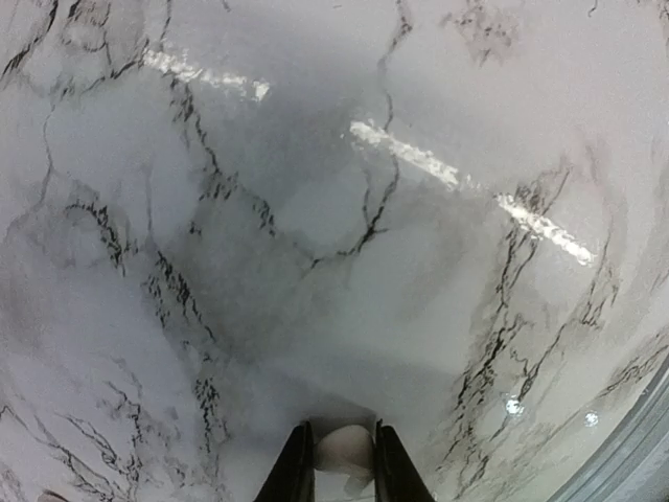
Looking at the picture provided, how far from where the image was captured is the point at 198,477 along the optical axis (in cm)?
10.0

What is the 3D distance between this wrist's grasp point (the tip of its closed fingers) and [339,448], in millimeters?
3

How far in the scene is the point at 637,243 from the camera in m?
0.08

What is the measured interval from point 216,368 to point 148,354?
19 mm

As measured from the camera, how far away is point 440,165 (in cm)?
7.0

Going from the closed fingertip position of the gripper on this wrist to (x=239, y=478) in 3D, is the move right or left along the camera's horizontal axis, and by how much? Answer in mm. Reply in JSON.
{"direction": "left", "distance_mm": 35}

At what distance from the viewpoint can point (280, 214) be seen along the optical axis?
0.07m

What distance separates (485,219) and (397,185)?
0.074ft

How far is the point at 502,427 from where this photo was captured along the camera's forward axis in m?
0.10

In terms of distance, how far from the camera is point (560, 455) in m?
0.12

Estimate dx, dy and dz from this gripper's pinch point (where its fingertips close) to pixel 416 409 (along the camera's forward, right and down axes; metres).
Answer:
(0.001, 0.021, -0.009)

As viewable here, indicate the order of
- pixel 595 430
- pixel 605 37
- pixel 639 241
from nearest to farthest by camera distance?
pixel 605 37 → pixel 639 241 → pixel 595 430

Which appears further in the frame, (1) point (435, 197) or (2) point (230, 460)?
(2) point (230, 460)

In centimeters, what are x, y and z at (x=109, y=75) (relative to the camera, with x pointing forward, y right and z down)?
(5.6, -4.9, -3.8)

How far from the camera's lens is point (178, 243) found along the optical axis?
7.1cm

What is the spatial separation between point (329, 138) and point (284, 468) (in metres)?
0.07

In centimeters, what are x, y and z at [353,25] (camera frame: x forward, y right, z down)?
(5.9, 0.3, -4.5)

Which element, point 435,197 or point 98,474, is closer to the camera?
point 435,197

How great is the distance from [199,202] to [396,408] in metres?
0.07

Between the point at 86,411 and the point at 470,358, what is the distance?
12.0cm

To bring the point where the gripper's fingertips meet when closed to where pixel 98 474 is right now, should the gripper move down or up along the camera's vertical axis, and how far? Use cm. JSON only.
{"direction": "down", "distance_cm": 3.2}

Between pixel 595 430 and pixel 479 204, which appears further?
pixel 595 430

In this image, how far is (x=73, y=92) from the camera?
56 millimetres

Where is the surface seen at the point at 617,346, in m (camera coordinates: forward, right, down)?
(0.097, 0.099, 0.032)

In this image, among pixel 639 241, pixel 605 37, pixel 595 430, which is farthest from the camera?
pixel 595 430

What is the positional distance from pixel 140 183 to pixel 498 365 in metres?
0.10

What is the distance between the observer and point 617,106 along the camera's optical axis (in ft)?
0.22
